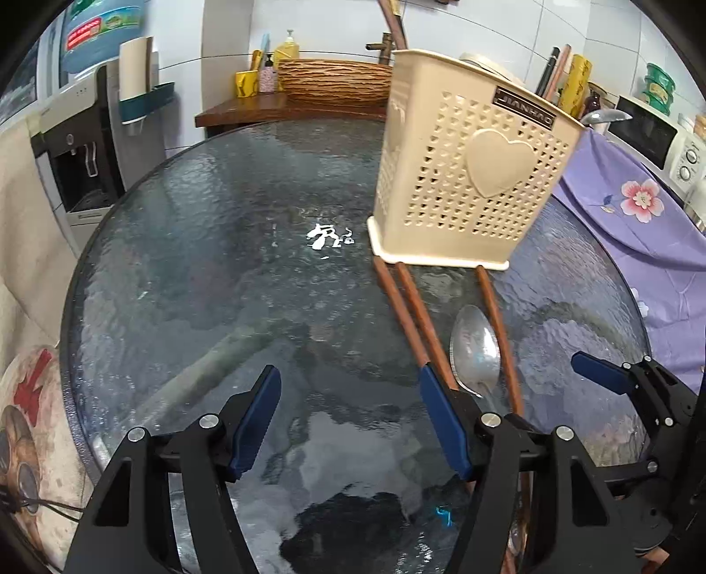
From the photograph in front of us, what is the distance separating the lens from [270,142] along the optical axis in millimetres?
378

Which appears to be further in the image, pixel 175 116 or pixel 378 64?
pixel 175 116

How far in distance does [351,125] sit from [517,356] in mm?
532

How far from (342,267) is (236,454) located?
160 mm

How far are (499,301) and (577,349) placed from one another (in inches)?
3.84

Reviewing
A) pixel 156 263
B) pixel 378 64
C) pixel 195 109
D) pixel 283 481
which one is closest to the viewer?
pixel 283 481

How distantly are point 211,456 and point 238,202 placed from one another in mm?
251

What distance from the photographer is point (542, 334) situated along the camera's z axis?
0.615ft

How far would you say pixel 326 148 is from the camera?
0.38 meters

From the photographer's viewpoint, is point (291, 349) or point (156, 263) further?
point (156, 263)

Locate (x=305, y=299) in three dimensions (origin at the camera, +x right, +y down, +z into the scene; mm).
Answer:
(-32, 1, 182)

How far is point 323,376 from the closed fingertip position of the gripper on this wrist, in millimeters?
26

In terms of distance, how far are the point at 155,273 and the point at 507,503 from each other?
9.76 inches

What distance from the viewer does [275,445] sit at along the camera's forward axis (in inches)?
4.68

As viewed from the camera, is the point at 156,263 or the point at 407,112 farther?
the point at 156,263

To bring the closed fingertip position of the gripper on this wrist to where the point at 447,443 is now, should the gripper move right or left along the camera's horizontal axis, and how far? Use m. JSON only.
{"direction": "right", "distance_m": 0.033}

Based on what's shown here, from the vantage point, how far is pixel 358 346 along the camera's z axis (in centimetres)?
16.3

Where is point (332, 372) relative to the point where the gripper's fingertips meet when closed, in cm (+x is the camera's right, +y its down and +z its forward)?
(-1.1, 0.8, 2.0)

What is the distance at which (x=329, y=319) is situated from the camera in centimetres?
17.3

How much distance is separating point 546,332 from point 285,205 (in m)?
0.27

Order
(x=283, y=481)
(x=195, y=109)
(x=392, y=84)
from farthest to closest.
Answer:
(x=195, y=109) > (x=392, y=84) > (x=283, y=481)

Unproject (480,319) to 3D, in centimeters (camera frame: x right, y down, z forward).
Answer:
(8.1, 1.4, 15.7)

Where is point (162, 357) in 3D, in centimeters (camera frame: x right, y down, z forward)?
(-12.0, 3.8, 13.7)

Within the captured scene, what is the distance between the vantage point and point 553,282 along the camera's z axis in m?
0.24

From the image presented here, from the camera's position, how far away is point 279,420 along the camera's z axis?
0.421 ft

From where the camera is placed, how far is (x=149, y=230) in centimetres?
21.1

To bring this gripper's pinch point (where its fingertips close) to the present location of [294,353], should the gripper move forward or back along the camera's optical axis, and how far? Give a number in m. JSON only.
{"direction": "forward", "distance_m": 0.024}
